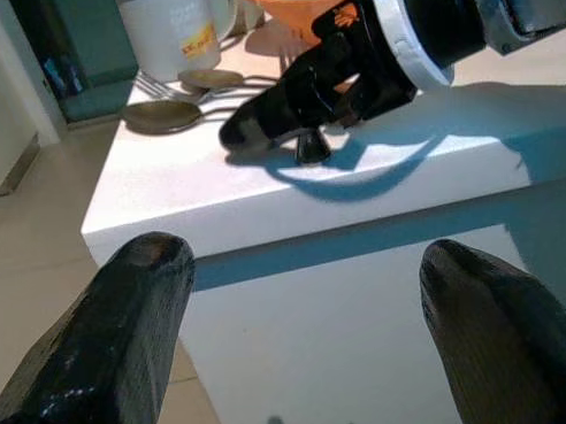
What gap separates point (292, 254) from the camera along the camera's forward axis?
0.27 m

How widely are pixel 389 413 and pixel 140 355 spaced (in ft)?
1.21

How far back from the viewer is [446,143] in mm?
245

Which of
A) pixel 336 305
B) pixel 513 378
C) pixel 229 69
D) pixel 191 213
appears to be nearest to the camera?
pixel 513 378

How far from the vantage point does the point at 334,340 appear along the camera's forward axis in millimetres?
324

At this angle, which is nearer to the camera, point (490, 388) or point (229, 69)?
point (490, 388)

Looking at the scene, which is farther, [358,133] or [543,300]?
[358,133]

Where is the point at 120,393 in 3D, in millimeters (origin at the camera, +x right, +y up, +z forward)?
(-22, -24, 61)

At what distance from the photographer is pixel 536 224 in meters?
0.29

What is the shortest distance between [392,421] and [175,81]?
347 millimetres

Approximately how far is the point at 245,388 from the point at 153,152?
186 millimetres

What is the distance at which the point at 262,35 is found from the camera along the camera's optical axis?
476mm

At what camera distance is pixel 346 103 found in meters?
0.22

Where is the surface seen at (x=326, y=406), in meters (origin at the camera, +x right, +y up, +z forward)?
(0.034, -0.154, 0.370)

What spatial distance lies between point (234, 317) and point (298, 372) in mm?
75

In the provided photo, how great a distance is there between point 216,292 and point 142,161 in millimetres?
97

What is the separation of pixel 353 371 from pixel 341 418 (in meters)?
0.06

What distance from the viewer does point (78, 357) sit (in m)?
0.06

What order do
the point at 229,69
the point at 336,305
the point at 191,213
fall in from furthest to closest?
the point at 229,69 > the point at 336,305 > the point at 191,213

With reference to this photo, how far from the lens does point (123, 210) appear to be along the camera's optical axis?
0.26 m

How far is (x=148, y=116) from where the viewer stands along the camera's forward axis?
33.3 centimetres

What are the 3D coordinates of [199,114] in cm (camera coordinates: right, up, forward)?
(-5.9, 6.9, 33.0)
